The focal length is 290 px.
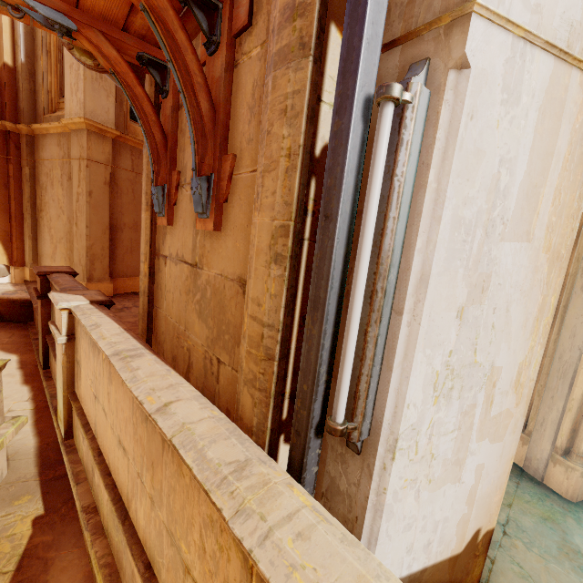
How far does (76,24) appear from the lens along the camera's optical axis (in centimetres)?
220

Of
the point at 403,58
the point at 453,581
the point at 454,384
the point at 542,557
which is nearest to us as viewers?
the point at 403,58

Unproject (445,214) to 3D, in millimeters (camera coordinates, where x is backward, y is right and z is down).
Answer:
(-1238, 656, -327)

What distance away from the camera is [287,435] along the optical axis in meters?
1.75

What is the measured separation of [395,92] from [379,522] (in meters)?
1.98

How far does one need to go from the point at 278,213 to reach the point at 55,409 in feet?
16.4

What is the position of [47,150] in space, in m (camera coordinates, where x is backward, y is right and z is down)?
(-8.49, -7.10, -4.10)

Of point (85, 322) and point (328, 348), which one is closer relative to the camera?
point (328, 348)

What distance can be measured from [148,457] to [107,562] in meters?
1.52

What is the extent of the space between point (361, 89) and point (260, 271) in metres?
0.91

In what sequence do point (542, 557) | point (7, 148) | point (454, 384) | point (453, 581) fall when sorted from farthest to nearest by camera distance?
point (7, 148)
point (542, 557)
point (453, 581)
point (454, 384)

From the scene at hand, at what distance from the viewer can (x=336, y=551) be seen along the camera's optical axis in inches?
40.0

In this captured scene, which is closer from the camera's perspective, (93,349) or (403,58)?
(403,58)

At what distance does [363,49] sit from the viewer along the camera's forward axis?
1.12 meters

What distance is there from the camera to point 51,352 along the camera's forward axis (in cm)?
472

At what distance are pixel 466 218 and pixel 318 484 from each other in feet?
5.53

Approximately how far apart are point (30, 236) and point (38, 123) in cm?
334

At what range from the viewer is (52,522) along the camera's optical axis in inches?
144

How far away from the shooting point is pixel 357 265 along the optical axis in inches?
49.3

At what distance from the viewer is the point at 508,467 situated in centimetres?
179

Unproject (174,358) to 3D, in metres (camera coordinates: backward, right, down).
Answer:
(-2.93, -1.18, 0.67)

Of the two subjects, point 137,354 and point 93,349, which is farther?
point 93,349

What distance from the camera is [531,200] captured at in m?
1.39
